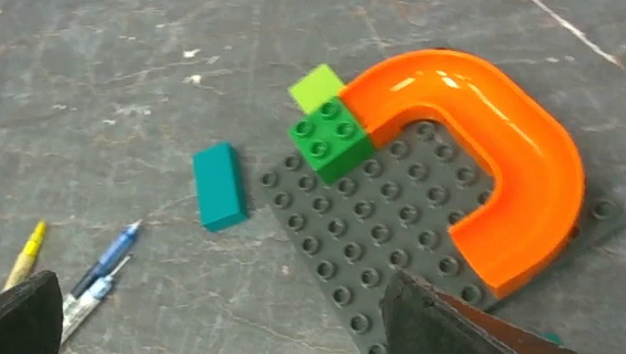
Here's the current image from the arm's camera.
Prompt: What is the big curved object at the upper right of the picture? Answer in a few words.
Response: An orange plastic curved track piece

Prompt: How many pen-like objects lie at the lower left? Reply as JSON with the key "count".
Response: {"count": 3}

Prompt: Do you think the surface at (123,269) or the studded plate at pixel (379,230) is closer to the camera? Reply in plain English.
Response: The studded plate at pixel (379,230) sits closer.

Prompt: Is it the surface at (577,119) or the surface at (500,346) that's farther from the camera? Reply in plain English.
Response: The farther one is the surface at (577,119).

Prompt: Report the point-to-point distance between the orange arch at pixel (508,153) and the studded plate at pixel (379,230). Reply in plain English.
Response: I'd say 6.7 centimetres.

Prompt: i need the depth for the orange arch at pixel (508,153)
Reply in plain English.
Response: 25.7 centimetres, roughly.

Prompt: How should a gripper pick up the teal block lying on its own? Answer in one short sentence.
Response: Close the jaws across its two long sides near the middle and lift straight up.

